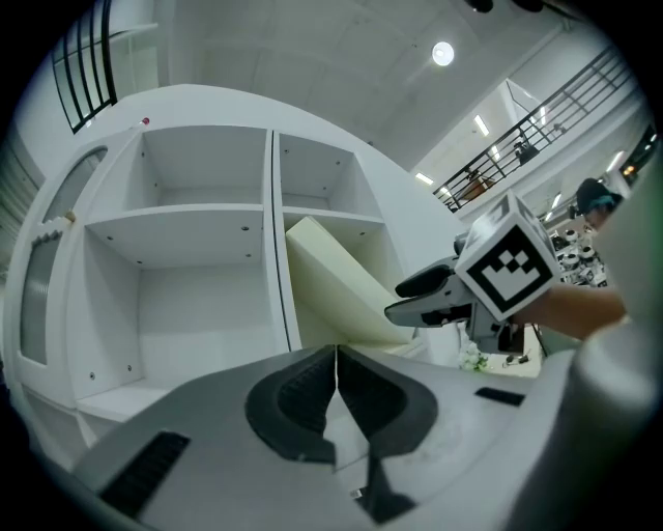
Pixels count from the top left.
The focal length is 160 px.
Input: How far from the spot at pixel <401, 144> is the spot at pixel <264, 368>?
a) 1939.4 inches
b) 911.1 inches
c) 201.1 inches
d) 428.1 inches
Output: c) 201.1 inches
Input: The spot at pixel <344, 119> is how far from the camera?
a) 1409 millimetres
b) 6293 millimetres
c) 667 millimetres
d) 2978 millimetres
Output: d) 2978 millimetres
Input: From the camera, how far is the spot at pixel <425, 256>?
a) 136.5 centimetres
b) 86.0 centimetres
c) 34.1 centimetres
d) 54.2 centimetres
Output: b) 86.0 centimetres
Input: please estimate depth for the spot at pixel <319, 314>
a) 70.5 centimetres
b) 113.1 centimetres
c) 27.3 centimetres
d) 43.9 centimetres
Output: d) 43.9 centimetres
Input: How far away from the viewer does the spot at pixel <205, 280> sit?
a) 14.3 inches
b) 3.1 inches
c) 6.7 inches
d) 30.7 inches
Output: a) 14.3 inches
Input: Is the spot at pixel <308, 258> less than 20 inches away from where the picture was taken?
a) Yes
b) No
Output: a) Yes
